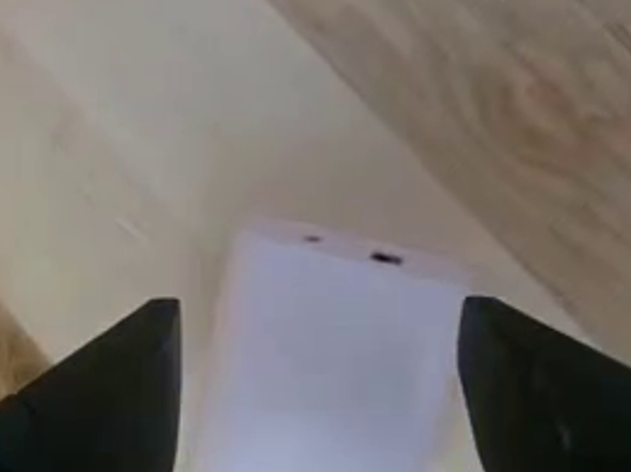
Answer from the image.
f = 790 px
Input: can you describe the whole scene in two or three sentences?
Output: the camera looks at a wood-look surface with a pale band running diagonally between browner areas. a whitish rectangular object with rounded corners and two dark slots along its top edge sits near the bottom middle. black gripper fingers come in from the lower left and lower right, and the whole shot is a bit blurry.
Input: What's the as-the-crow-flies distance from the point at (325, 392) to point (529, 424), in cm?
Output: 4.6 cm
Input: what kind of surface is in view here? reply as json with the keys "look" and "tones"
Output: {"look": "wood grain", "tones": ["pale cream", "light brown"]}
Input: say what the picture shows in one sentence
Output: a blurry close-up of a white, flat-faced object with two small dark openings on its edge, sitting between two black gripper fingers over a wood-look surface.
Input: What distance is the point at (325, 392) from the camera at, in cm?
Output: 12.8 cm
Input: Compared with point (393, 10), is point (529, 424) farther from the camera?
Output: nope
